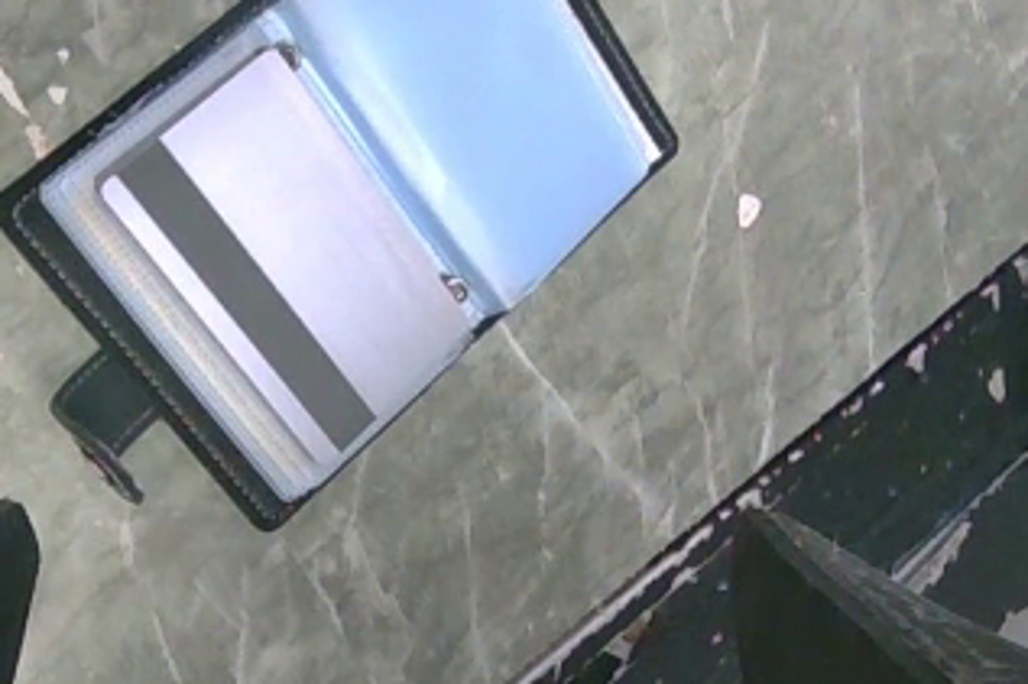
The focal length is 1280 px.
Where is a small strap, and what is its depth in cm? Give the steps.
Pixel: (102, 403)
Edges: (85, 455), (155, 397)
Apparent size = sqrt((155 - 85)^2 + (455 - 397)^2) = 91 px
Physical size: about 2.1 cm
Depth = focal length * physical size / apparent size = 1280 * 2.1 / 91 = 29.5 cm
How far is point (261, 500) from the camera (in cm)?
31.3
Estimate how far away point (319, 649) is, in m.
0.328
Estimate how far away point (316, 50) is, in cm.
30.1
